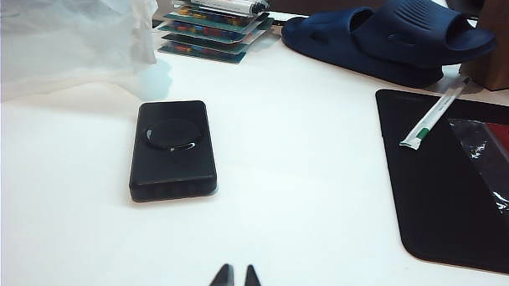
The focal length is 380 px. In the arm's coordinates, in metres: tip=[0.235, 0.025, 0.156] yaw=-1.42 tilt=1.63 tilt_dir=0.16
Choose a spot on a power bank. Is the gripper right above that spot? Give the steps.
Power bank: at (173, 150)
Going straight down, the gripper lands: below the image
Error right in the image ≈ -0.077 m
Error up in the image ≈ 0.221 m
Image right, in the arm's axes = (cos(yaw), sin(yaw)) = (cos(-1.42), sin(-1.42)) = (0.150, -0.989)
Image up, in the arm's axes = (-sin(yaw), cos(yaw)) = (0.989, 0.150)
Move = error right × image right + error up × image up = -0.077 × (0.150, -0.989) + 0.221 × (0.989, 0.150) = (0.207, 0.109) m
New position = tip + move = (0.235, 0.025) + (0.207, 0.109) = (0.442, 0.134) m
Length of the move = √(0.207² + 0.109²) = 0.234 m
Lined up (within 0.02 m)? 0.234 ≥ 0.02, so no
